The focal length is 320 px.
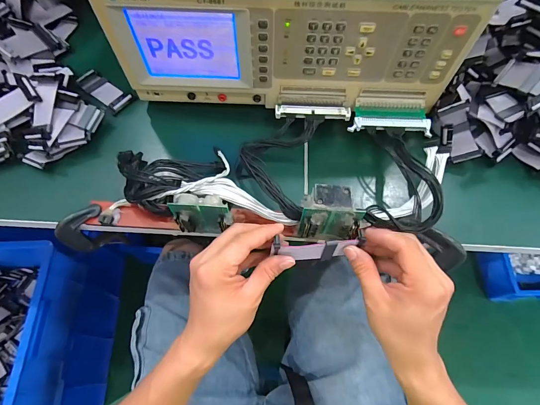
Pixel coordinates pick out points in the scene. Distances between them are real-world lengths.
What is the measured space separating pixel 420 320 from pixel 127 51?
426 mm

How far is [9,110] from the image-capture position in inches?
16.92

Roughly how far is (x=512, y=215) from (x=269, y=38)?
413 mm

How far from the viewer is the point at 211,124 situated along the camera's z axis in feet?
1.690

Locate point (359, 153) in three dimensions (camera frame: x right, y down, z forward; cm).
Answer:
(12.8, -6.9, 45.2)

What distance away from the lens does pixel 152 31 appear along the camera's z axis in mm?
363

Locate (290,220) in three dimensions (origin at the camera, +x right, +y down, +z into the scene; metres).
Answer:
(0.024, 0.021, 0.371)

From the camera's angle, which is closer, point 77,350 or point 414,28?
point 414,28

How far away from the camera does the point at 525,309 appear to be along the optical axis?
1.046 metres

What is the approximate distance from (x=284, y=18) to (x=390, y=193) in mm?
372

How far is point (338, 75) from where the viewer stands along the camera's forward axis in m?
0.404

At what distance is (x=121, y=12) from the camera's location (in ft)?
1.110

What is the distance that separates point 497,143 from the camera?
1.402 feet

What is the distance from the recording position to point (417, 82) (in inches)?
16.24

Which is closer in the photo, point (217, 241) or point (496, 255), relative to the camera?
point (217, 241)

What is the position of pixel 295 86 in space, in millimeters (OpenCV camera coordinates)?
(34, -154, 420)

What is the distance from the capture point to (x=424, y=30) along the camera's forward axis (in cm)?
34.6

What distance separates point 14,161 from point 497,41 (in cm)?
67.7

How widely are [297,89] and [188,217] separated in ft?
0.742

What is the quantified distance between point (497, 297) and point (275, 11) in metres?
1.145

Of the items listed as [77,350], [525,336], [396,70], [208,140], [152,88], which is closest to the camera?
[396,70]

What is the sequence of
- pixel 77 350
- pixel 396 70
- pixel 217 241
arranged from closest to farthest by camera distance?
pixel 217 241 → pixel 396 70 → pixel 77 350

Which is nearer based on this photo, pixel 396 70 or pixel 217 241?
pixel 217 241
